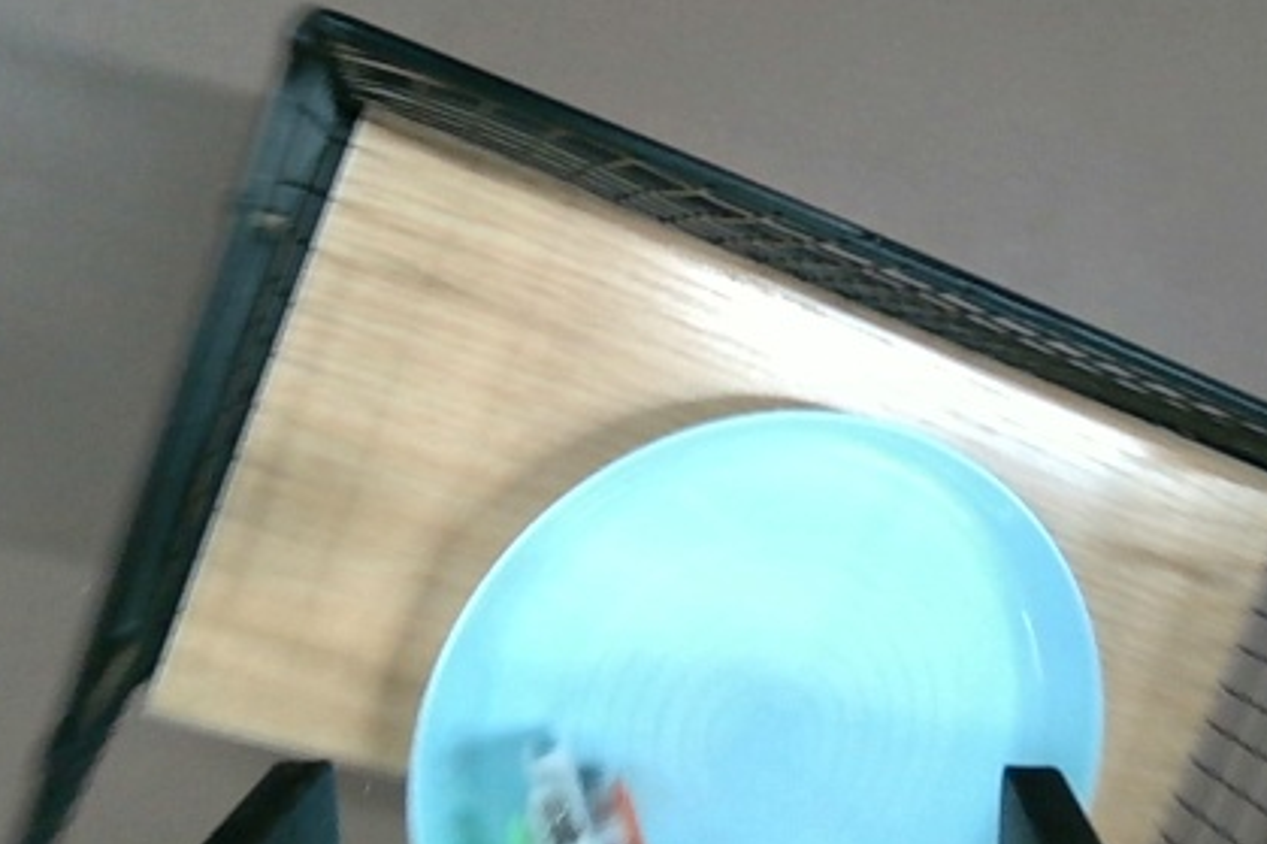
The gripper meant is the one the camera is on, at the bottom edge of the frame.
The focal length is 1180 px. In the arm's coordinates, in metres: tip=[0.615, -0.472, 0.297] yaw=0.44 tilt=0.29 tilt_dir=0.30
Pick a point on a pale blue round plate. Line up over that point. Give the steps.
Pale blue round plate: pixel (802, 621)
Going straight down, the gripper lands at: (551, 582)
Error right in the picture: about 0.066 m
Error up in the picture: about -0.019 m
Picture right, in the arm's axes = (cos(yaw), sin(yaw)) = (cos(0.44), sin(0.44)) = (0.905, 0.426)
Picture up, in the arm's axes = (-sin(yaw), cos(yaw)) = (-0.426, 0.905)
Move = error right * picture right + error up * picture up = 0.066 * (0.905, 0.426) + (-0.019) * (-0.426, 0.905) = (0.068, 0.011) m
New position = tip + move = (0.615, -0.472) + (0.068, 0.011) = (0.683, -0.461) m
Distance to move = sqrt(0.068^2 + 0.011^2) = 0.069 m
Already lined up (within 0.02 m)? 0.069 >= 0.02, so no
